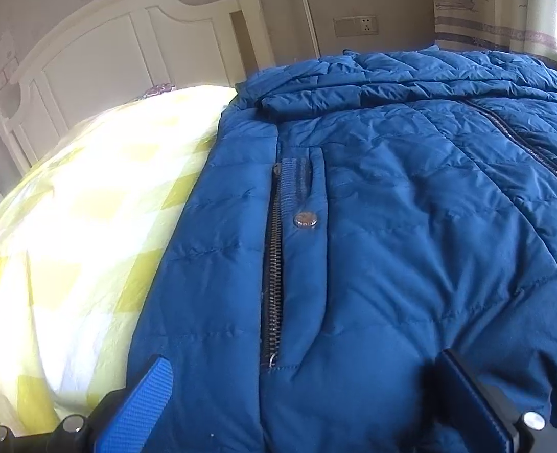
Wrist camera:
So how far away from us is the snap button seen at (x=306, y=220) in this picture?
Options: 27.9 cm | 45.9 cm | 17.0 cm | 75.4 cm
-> 17.0 cm
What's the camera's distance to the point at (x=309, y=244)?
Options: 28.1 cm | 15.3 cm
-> 15.3 cm
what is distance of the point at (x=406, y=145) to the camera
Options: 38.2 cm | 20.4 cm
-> 20.4 cm
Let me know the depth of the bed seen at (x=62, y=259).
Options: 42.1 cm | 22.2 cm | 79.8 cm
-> 22.2 cm
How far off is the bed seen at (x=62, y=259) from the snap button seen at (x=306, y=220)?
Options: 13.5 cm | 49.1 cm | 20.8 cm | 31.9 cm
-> 20.8 cm
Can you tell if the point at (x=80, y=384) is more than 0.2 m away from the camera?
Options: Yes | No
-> No
